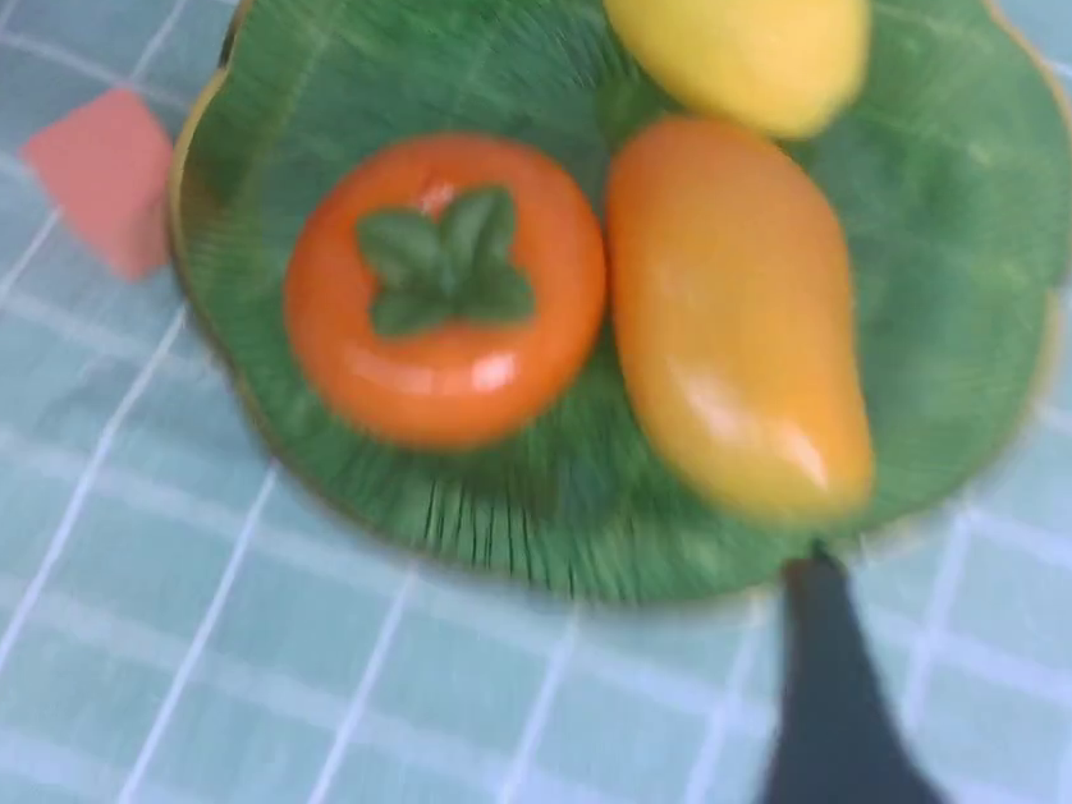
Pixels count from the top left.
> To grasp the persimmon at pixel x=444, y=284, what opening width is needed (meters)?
0.086
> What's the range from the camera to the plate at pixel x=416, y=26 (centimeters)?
37.8
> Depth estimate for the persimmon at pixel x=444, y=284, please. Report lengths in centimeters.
30.0
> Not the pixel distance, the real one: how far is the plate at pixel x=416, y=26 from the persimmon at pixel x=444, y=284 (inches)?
4.7
